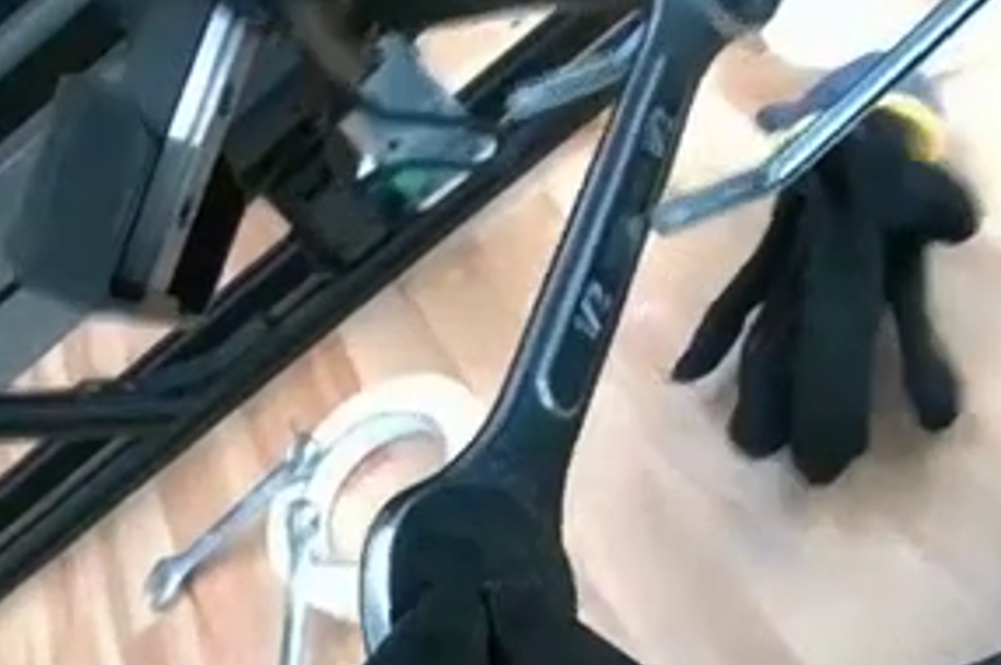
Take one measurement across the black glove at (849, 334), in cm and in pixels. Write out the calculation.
True size ≈ 11.2 cm
Edges: (775, 452), (955, 168)
Size in pixels = √((955 − 775)² + (452 − 168)²) = 336 px
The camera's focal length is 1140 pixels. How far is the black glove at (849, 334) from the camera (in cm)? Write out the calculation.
Depth = focal length × true size / size in pixels = 1140 × 11.2 / 336 = 38.0 cm
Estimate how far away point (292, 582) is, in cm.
49.6
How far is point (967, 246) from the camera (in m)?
0.42
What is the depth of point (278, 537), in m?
0.52
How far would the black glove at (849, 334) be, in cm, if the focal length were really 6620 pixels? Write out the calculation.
Depth = focal length × true size / size in pixels = 6620 × 11.2 / 336 = 220.7 cm
